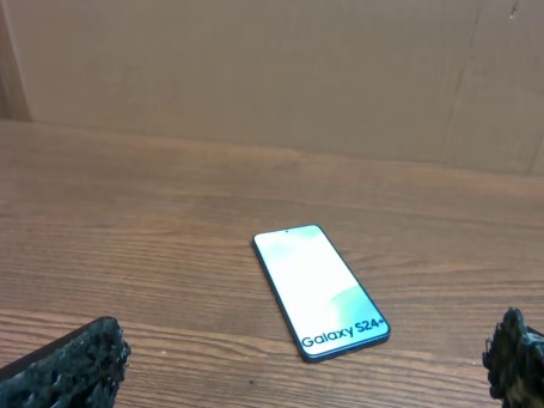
- Give the 3D distance separating the point at (200,128) and the point at (243,364).
- The distance is about 43.9 centimetres.
- Depth estimate for the point at (488,40), please.
- That's 50.3 centimetres.
- From this vantage point, how far off is the point at (129,266)?
- Roughly 37.6 centimetres.
